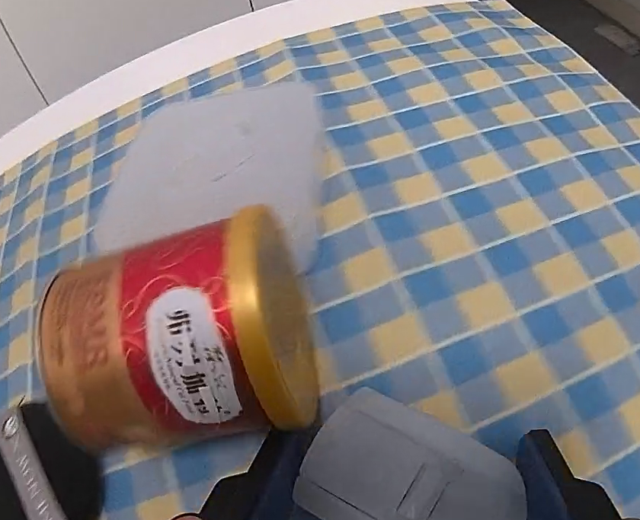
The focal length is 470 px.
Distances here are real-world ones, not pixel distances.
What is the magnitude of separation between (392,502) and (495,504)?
2.6cm

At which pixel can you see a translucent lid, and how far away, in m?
(221, 157), 0.189 m

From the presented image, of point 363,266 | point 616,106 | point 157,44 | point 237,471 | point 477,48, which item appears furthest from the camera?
point 157,44

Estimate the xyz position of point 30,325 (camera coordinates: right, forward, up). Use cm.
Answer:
(-12.7, 17.5, -2.3)

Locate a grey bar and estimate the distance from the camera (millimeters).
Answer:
(42, 492), 119 millimeters

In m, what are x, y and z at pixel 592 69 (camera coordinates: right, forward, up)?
(0.136, 0.204, 0.106)

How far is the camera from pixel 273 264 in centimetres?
11.1

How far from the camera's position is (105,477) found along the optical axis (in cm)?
13.1

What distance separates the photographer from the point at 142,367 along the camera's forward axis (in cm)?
10.2

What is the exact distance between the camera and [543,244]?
0.148m

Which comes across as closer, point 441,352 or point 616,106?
point 441,352

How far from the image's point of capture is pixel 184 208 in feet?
0.589

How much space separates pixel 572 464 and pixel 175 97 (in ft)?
0.826

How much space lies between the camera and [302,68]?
0.771ft

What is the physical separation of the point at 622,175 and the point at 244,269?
0.507 feet

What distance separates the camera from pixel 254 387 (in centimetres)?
9.6

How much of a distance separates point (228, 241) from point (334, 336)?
0.056m

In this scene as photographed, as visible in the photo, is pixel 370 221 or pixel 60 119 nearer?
pixel 370 221

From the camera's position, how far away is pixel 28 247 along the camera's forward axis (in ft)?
0.669
